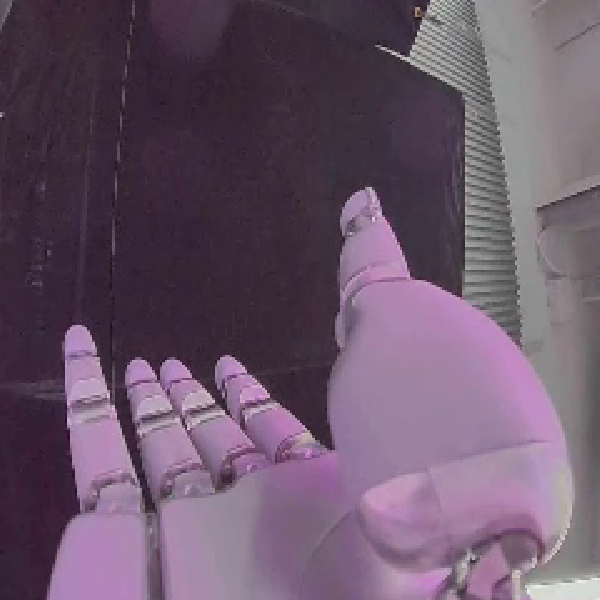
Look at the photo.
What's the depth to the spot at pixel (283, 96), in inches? 30.2in
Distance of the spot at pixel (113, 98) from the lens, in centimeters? 63.9cm
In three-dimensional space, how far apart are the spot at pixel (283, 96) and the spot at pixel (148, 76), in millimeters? 325mm
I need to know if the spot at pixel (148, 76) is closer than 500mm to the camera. No
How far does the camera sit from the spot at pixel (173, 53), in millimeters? 663mm
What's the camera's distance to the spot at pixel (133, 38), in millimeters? 625mm
